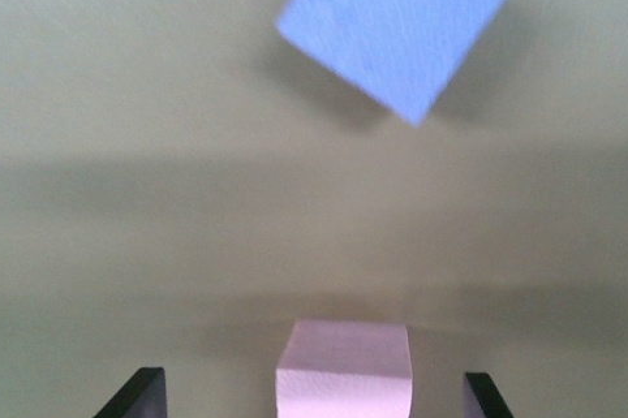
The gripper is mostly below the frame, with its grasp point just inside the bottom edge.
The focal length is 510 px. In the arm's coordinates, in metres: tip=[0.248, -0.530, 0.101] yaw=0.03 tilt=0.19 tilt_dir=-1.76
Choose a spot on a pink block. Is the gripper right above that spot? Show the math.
Pink block: at (344, 371)
Going straight down, the gripper lands at: (335, 268)
Offset right in the image ≈ 0.007 m
Offset up in the image ≈ -0.026 m
Image right, in the arm's axes = (cos(yaw), sin(yaw)) = (cos(0.03), sin(0.03)) = (1.000, 0.030)
Image up, in the arm's axes = (-sin(yaw), cos(yaw)) = (-0.030, 1.000)
Move = offset right · image right + offset up · image up = 0.007 · (1.000, 0.030) + (-0.026) · (-0.030, 1.000) = (0.008, -0.026) m
New position = tip + move = (0.248, -0.530) + (0.008, -0.026) = (0.256, -0.556) m
Length of the move = √(0.008² + (-0.026)²) = 0.027 m
Lined up (within 0.02 m)? 0.027 ≥ 0.02, so no
